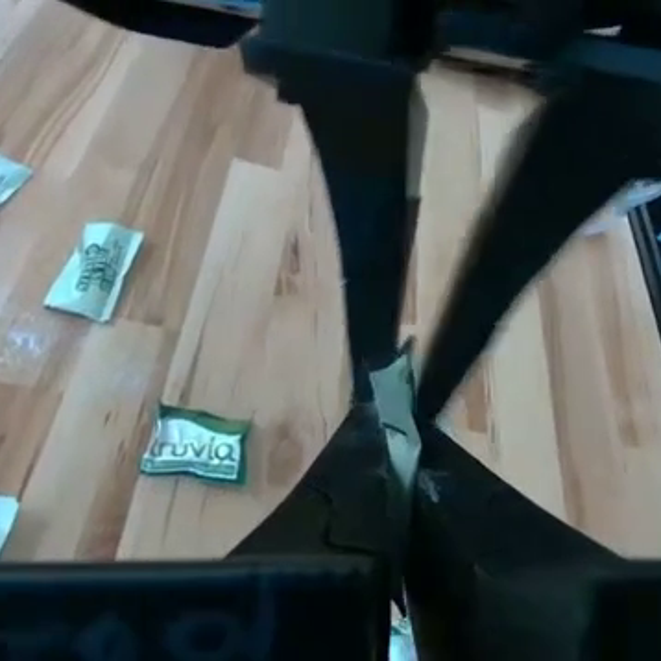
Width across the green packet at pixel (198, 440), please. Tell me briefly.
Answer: The span of the green packet at pixel (198, 440) from edge to edge is 4.3 cm.
